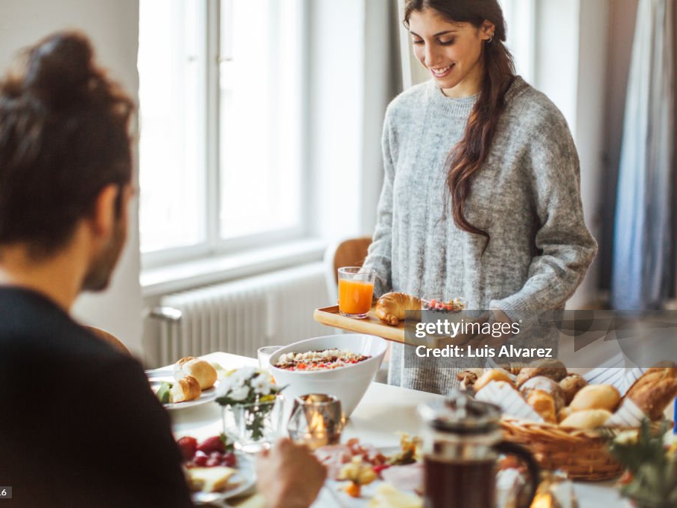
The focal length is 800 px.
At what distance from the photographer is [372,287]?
1488 millimetres

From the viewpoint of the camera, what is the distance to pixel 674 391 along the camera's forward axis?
1.04 metres

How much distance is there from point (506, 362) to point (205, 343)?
1.26 m

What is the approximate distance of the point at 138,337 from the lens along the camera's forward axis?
198 cm

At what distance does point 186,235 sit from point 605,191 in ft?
8.89

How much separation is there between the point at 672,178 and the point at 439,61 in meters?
3.17

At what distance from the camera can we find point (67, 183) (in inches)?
28.4

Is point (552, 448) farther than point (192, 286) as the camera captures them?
No

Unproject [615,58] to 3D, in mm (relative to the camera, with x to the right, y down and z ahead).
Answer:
(1543, -1089, 4462)

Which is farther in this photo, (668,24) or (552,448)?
(668,24)

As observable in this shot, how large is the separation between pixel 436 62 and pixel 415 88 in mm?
198

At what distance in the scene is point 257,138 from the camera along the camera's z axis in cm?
304

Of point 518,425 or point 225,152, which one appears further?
point 225,152

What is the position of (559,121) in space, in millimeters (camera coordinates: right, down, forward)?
(427, -257, 1545)

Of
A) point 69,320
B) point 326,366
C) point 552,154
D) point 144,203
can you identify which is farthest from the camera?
point 144,203

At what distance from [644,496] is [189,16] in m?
2.21

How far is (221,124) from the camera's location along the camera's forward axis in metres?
2.86

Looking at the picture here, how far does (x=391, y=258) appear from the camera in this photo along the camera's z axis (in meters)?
1.78

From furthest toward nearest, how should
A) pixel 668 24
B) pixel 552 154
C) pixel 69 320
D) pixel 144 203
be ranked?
1. pixel 668 24
2. pixel 144 203
3. pixel 552 154
4. pixel 69 320

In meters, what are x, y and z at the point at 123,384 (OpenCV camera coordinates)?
(-0.19, 0.12, 0.71)

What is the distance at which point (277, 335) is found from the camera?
280 cm

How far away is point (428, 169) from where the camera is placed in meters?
1.67

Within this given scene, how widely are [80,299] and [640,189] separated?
3.82 m
